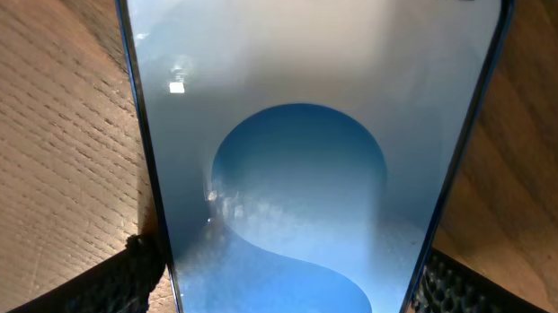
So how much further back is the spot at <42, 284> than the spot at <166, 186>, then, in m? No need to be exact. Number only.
0.03
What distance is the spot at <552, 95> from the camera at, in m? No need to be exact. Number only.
0.07
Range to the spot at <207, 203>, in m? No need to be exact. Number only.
0.08
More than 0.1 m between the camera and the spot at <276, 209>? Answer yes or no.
No.
